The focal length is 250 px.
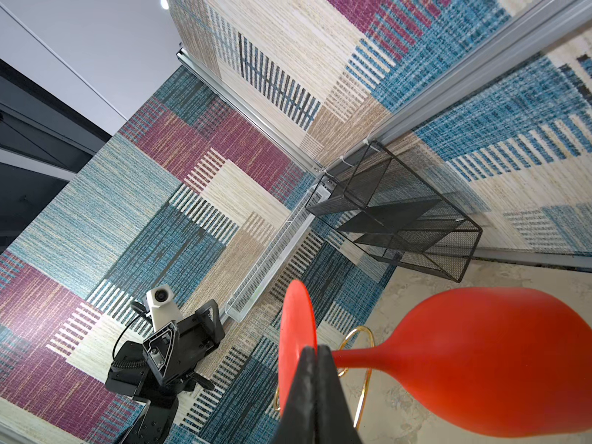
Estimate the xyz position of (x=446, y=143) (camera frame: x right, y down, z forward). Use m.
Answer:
(0.268, -0.131, 0.423)

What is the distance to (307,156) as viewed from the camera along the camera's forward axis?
83.8cm

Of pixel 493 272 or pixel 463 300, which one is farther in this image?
pixel 493 272

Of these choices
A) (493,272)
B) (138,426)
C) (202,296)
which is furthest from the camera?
(202,296)

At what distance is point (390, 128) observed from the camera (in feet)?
1.328

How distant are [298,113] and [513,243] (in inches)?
22.43

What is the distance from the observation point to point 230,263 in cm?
81.5

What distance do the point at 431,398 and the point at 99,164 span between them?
0.917 m

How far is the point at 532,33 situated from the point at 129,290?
0.940 meters

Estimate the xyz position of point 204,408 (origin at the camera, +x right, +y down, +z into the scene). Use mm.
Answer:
(-272, 529, 788)

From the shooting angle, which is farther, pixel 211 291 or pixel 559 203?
pixel 211 291

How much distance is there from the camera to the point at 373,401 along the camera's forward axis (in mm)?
593

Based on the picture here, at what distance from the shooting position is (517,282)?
45.6cm

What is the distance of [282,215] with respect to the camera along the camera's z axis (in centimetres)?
85.3

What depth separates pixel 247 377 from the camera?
2.669 feet

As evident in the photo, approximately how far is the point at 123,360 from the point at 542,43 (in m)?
0.666

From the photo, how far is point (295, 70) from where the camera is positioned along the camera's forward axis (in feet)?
1.674
